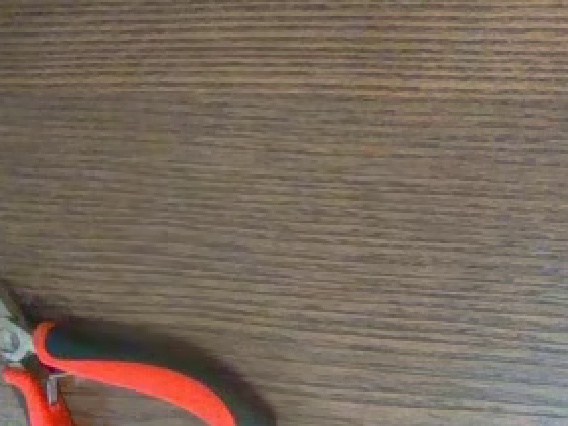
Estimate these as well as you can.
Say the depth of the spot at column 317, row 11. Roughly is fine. Around 19 cm.
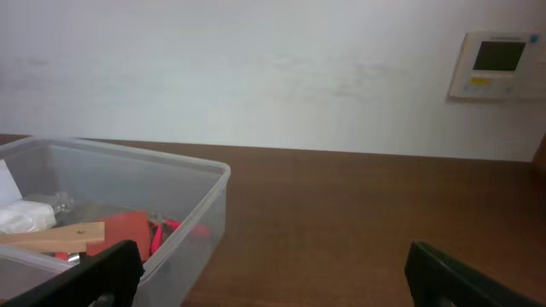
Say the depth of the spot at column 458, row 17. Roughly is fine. Around 49 cm.
